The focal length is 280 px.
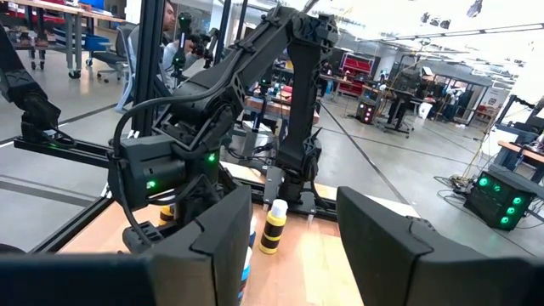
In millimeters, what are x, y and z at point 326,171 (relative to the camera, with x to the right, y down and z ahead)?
(657, 242, 3246)

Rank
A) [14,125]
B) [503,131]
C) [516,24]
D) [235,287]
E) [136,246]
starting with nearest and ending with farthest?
[235,287] → [136,246] → [14,125] → [503,131] → [516,24]

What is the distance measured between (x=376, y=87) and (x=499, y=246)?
3.741 metres

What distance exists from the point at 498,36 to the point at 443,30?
2.690ft

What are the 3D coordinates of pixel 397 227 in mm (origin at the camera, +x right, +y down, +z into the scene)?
(33, 20, 71)

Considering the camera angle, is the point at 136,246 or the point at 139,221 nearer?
the point at 136,246

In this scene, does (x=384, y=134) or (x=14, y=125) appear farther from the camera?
(x=384, y=134)

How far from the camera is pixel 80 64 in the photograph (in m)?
4.083

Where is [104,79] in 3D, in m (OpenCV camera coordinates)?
(-2.721, -1.161, 4.475)

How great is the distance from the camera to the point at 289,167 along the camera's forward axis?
2.050ft

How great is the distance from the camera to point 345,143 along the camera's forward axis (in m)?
4.487

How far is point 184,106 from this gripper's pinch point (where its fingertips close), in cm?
24.8

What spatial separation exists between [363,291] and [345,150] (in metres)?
4.207

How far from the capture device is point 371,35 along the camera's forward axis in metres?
5.205

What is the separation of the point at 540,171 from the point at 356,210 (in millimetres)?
4148

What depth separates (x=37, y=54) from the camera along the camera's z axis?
14.634 feet

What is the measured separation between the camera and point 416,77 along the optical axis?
534.9 centimetres

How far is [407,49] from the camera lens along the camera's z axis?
17.240 ft

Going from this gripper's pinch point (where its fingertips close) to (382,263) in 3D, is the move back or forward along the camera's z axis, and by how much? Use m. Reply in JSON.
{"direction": "back", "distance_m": 0.037}

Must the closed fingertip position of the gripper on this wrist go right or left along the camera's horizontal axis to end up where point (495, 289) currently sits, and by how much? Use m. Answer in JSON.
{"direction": "right", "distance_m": 0.023}

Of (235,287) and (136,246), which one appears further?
(136,246)

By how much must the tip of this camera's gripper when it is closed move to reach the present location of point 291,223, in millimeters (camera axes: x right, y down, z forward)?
(34, 143, 499)

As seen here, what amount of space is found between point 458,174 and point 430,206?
68.59 inches

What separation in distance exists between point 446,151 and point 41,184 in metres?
5.989

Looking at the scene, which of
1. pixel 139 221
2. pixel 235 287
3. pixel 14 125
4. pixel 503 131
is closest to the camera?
pixel 235 287

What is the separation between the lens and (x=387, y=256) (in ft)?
0.227

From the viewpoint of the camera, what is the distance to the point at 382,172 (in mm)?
3648
